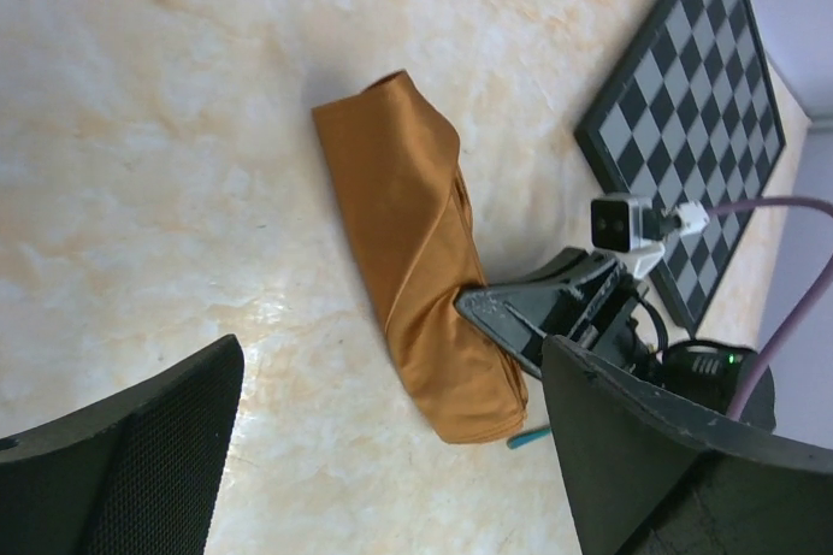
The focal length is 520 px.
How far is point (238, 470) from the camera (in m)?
0.308
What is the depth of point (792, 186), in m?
0.782
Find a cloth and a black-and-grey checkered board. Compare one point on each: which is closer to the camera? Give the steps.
Cloth: pixel (389, 140), depth ≈ 27.0 cm
Black-and-grey checkered board: pixel (679, 136), depth ≈ 51.6 cm
Comparison: 27.0 < 51.6
Closer: cloth
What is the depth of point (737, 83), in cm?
57.7
